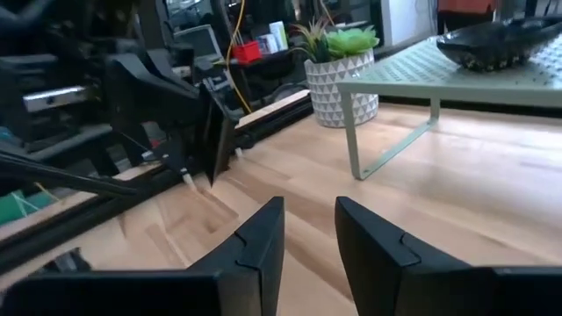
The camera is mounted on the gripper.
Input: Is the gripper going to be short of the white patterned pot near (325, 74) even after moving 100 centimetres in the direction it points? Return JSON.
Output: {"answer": false}
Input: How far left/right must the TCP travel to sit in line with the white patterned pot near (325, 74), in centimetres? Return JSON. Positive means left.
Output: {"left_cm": -6.1}
